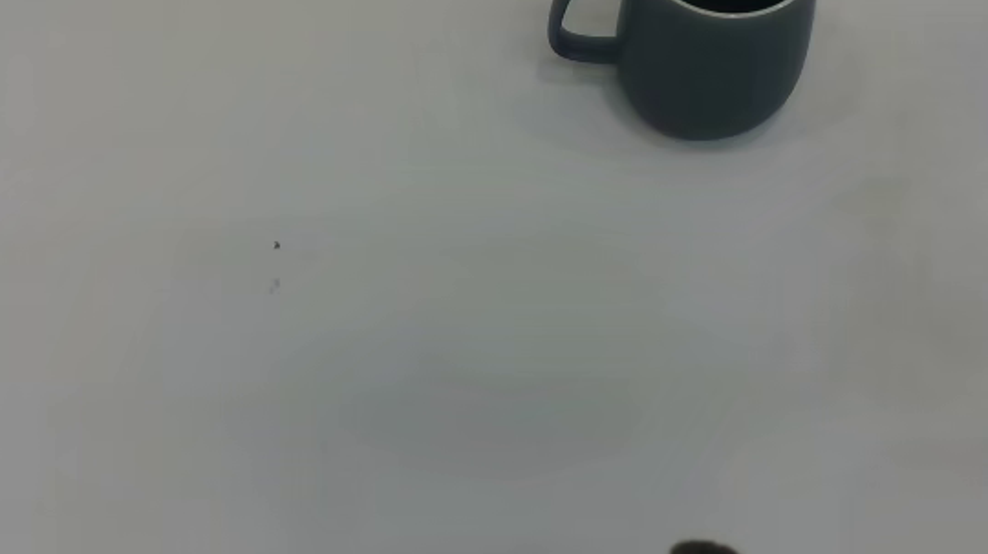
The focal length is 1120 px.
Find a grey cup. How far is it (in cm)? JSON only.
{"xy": [716, 42], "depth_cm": 52.4}
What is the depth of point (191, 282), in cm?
55.6
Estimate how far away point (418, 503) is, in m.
0.502
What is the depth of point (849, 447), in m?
0.507
